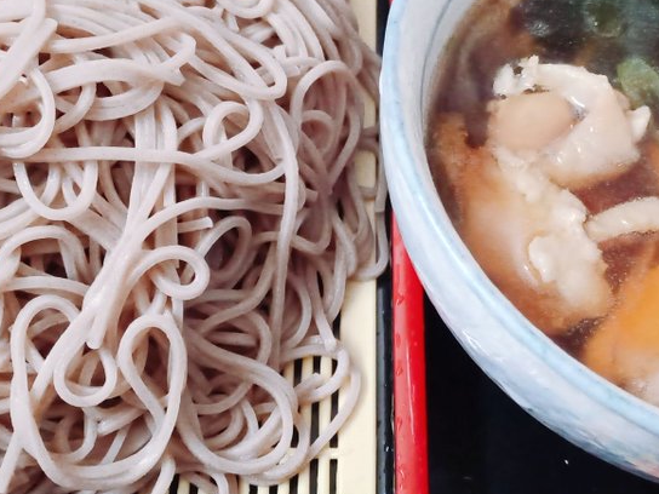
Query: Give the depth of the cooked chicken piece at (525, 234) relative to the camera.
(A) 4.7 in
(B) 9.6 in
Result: (B) 9.6 in
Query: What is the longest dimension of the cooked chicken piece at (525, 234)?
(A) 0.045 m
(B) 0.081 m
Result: (A) 0.045 m
